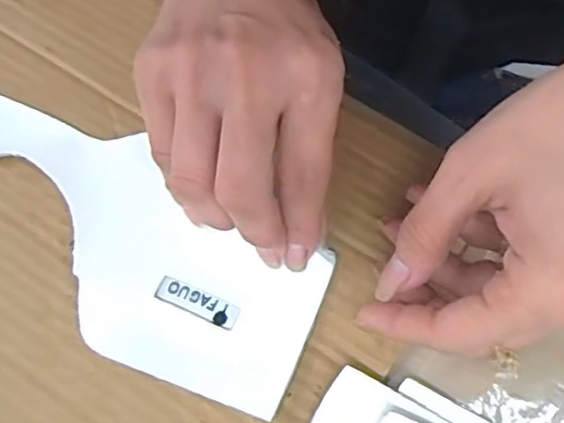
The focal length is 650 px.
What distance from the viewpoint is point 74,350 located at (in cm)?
25.8

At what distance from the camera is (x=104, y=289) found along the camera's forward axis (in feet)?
0.858

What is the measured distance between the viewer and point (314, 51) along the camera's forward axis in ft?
0.714

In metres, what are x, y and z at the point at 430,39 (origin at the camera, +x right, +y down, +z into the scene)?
(0.081, -0.093, 0.350)

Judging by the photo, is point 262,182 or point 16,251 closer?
point 262,182

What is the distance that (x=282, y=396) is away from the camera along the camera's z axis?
24.1 cm

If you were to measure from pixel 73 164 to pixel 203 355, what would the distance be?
0.099 metres

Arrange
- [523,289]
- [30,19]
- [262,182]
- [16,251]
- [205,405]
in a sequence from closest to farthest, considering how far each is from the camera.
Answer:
[523,289] → [262,182] → [205,405] → [16,251] → [30,19]

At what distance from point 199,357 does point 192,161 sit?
0.079 metres

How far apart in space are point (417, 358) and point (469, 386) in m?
0.022

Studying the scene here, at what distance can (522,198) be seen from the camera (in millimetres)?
201

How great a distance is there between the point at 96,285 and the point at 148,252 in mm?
24

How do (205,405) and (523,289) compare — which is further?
(205,405)

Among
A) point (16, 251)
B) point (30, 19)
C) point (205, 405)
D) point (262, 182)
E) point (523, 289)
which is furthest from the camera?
point (30, 19)

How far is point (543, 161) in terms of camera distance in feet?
0.658

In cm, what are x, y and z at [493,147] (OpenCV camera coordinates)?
(7.0, -2.1, 21.0)

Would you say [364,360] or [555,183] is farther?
[364,360]

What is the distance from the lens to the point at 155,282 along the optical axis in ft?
0.867

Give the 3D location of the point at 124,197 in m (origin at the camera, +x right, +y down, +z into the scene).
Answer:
(-0.066, -0.006, 0.276)

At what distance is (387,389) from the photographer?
24.0 centimetres

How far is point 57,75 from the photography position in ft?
1.001
